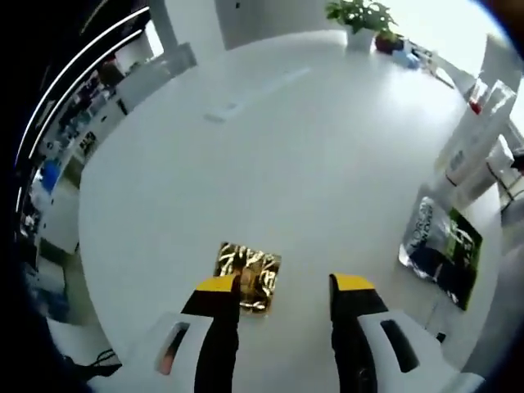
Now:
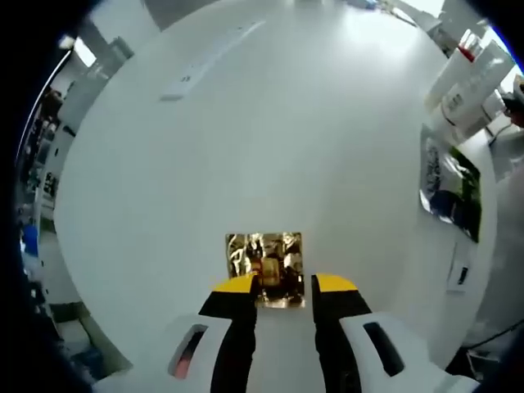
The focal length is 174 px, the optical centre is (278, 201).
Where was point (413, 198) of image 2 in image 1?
[392, 251]
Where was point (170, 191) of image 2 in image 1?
[190, 190]
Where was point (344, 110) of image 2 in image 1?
[347, 162]
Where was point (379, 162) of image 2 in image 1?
[365, 212]
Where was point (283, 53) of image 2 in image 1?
[314, 103]
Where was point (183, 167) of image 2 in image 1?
[206, 176]
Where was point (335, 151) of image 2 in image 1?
[326, 194]
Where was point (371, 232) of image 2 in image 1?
[338, 270]
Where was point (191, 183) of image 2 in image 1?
[208, 190]
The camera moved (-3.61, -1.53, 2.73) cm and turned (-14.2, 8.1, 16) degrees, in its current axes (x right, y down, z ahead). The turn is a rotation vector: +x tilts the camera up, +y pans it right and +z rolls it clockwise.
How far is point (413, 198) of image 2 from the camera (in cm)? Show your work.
Same point in image 1: (392, 251)
Lens distortion: too large to triangulate
Estimated depth ~ 13.5 cm
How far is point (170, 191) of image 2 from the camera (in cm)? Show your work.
Same point in image 1: (190, 190)
Lens distortion: too large to triangulate
Estimated depth ~ 15.1 cm
